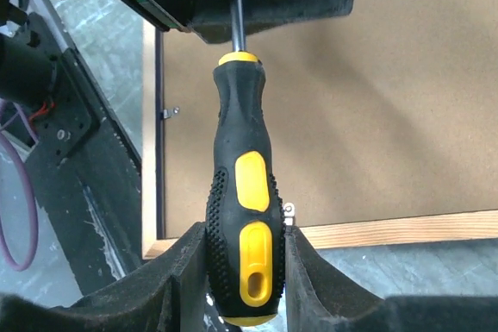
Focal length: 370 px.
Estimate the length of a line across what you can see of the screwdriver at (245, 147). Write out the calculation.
Real size ≈ 11.4 cm
Endpoints: (245, 31), (245, 326)
Size in pixels = 326 - 31 = 295 px
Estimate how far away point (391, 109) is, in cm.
24.4
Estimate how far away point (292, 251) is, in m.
0.111
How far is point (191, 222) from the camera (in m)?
0.302
